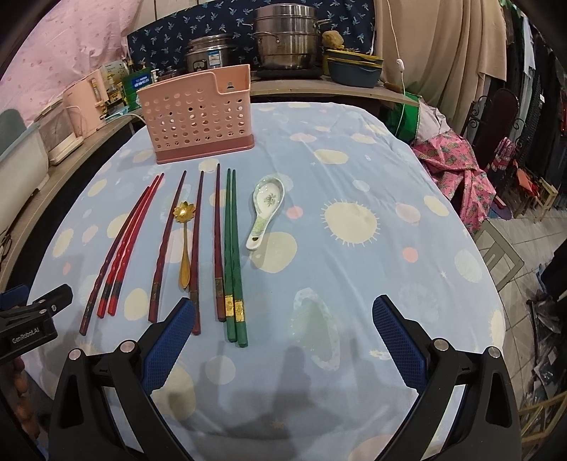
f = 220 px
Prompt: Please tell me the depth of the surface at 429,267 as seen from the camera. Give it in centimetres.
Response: Around 19.5 cm

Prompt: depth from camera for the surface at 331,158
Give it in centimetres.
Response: Around 32.1 cm

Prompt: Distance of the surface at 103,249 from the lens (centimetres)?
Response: Around 21.6 cm

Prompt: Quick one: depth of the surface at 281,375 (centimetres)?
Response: Around 14.0 cm

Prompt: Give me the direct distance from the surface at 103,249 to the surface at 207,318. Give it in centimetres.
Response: Around 18.8 cm

